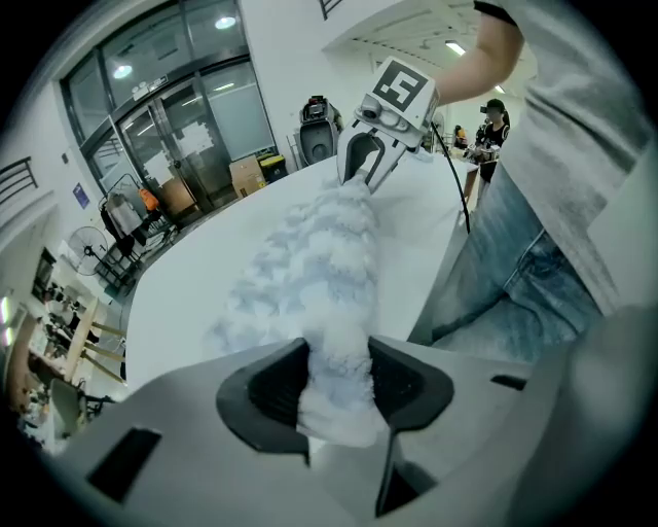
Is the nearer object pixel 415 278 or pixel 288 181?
pixel 415 278

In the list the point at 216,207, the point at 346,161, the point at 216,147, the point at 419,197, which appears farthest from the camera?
the point at 216,207

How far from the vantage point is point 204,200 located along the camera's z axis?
246.7cm

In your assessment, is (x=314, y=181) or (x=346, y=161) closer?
(x=346, y=161)

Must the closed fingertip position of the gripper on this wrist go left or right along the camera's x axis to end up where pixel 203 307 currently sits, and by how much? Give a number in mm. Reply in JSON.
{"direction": "left", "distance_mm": 186}

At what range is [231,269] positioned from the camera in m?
0.224

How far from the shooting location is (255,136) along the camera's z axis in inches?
89.42

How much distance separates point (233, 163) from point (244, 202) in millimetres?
2749

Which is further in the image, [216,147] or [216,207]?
[216,207]

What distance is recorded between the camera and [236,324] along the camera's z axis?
154mm

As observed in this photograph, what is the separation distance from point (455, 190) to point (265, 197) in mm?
543

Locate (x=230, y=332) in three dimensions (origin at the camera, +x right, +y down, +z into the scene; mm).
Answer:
(-112, 81, 149)

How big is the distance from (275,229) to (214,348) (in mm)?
218

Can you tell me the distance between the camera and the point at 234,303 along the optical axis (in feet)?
0.568

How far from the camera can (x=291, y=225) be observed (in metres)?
0.266

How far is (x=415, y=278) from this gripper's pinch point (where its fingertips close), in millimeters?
121

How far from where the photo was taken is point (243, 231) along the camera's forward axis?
30.6 centimetres

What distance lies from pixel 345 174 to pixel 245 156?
3.299 metres

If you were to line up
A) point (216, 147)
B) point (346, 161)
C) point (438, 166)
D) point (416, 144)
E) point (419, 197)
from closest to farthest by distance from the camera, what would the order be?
point (416, 144) → point (346, 161) → point (419, 197) → point (438, 166) → point (216, 147)

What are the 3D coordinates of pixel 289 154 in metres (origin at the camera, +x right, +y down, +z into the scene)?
(-0.692, -1.830, 2.312)

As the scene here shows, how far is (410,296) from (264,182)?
8.726 ft

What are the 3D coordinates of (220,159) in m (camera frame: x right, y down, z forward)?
(-2.018, -1.897, 2.206)

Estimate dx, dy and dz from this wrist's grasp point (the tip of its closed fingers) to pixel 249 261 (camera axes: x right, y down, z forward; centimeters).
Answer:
(-13.4, -5.3, 11.8)

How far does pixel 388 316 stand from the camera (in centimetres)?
14.8

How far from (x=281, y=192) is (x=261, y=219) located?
162 mm

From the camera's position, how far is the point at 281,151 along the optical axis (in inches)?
96.47

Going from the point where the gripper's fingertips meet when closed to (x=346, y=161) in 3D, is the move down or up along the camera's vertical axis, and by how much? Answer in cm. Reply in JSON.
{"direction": "up", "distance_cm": 21.3}
